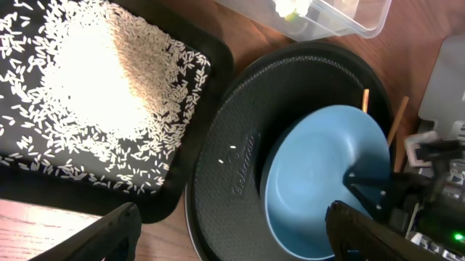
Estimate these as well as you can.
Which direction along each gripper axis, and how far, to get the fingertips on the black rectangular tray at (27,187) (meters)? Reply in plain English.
The hand-frame displacement from the fingertips to the black rectangular tray at (27,187) is 0.175 m left, 0.059 m down and 0.087 m forward.
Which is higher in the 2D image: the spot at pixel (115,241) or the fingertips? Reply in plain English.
The fingertips are higher in the 2D image.
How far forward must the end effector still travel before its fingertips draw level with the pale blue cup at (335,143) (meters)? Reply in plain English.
The along-axis distance from the fingertips to the pale blue cup at (335,143) works out to 0.234 m.
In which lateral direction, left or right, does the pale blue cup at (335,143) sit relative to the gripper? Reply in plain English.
For alignment with the pale blue cup at (335,143), the direction of travel is right.
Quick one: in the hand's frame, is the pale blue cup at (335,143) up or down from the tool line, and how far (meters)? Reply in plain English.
The up/down offset of the pale blue cup at (335,143) from the tool axis, in the gripper's own frame, is 0.098 m down.
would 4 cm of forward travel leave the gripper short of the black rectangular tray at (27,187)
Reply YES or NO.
YES
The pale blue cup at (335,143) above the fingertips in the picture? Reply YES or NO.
YES.
